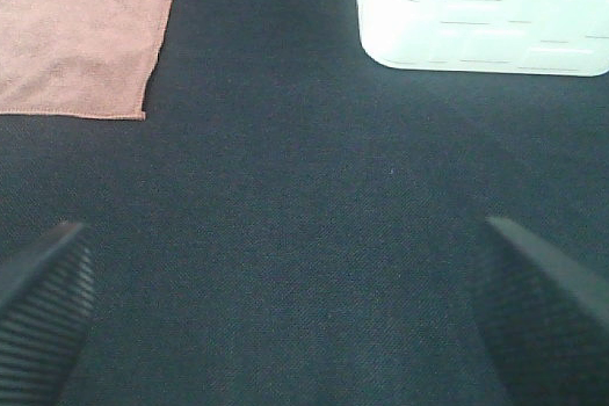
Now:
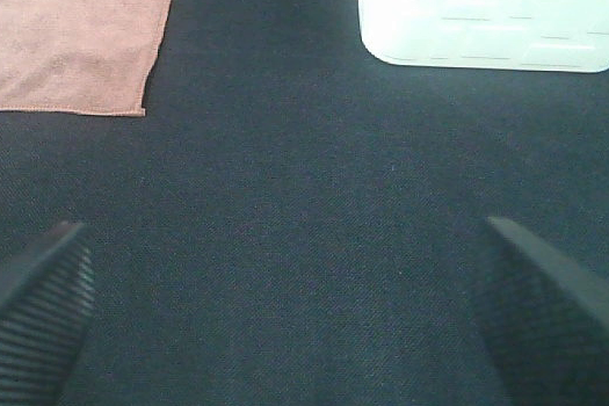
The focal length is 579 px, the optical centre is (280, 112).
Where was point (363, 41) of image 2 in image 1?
[363, 44]
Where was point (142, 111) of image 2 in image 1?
[142, 115]
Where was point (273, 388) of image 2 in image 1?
[272, 390]
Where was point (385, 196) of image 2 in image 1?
[385, 199]
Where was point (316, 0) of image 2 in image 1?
[315, 4]
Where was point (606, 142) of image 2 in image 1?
[604, 145]
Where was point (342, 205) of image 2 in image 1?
[342, 208]
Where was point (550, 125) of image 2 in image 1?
[549, 129]
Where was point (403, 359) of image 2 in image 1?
[402, 361]
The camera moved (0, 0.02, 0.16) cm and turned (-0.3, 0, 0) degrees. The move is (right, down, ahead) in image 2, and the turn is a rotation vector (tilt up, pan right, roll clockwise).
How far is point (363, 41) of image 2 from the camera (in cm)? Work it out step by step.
Match in image 1: (363, 44)
Lens distortion: small
With the camera's turn undone = (363, 44) rotated by (0.3, 0, 0) degrees = (363, 41)
Disparity in x = 363 - 363 = 0 px, too small to triangulate
Estimated depth ≈ 43.7 cm
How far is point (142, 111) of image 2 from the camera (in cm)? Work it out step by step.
Match in image 1: (142, 115)
Lens distortion: small
With the camera's turn undone = (142, 115) rotated by (0.3, 0, 0) degrees = (142, 112)
Disparity in y = 112 - 111 = 1 px, too small to triangulate
Estimated depth ≈ 40.4 cm
